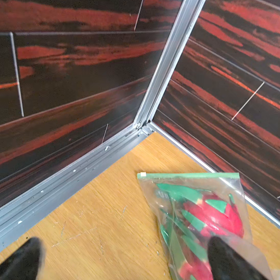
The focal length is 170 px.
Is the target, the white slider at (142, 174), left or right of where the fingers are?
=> Right.
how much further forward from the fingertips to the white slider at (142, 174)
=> 29.7 centimetres.
